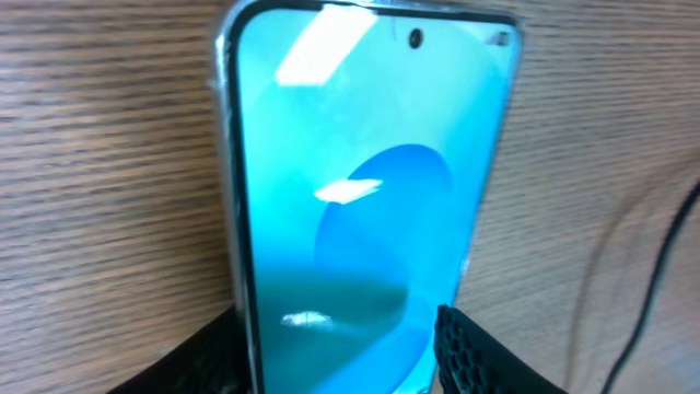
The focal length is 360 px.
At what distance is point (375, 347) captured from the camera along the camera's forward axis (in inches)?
4.08

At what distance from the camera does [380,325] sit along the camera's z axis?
0.331 feet

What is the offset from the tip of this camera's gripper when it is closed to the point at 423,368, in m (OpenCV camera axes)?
(0.026, 0.024, 0.025)

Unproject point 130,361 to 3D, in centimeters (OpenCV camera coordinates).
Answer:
(-5.9, 4.4, 9.5)

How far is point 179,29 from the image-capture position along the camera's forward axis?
66 mm

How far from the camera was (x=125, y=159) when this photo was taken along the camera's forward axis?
0.073 metres

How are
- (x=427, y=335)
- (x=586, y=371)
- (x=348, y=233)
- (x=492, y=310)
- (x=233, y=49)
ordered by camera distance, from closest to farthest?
(x=233, y=49), (x=348, y=233), (x=427, y=335), (x=492, y=310), (x=586, y=371)

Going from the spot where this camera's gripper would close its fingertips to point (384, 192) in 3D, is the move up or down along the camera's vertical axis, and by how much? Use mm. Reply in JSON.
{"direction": "up", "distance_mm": 35}

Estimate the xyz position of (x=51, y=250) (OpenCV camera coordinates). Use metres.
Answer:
(-0.064, 0.011, 0.075)

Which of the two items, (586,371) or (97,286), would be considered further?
(586,371)

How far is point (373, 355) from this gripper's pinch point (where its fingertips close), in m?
0.018

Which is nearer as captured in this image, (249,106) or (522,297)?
(249,106)

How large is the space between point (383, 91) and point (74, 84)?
58 millimetres

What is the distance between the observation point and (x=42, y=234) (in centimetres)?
7.3

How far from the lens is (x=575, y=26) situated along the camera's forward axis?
0.330 ft

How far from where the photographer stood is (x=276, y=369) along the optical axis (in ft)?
0.297

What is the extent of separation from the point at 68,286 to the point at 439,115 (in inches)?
3.69

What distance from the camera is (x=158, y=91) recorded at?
0.070m

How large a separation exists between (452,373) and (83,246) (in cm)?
9.1

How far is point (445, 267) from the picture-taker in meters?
0.107

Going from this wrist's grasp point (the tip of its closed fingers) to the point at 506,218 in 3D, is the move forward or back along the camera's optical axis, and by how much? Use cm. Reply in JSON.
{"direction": "forward", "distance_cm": 3.1}

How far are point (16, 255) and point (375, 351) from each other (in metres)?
0.089

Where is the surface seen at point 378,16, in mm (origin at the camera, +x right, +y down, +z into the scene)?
(5, -35, 69)

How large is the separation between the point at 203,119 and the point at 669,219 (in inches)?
8.52

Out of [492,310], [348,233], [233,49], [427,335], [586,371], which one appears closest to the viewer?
[233,49]

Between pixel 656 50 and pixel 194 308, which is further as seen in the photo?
pixel 656 50

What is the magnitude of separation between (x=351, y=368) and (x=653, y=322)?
0.775 feet
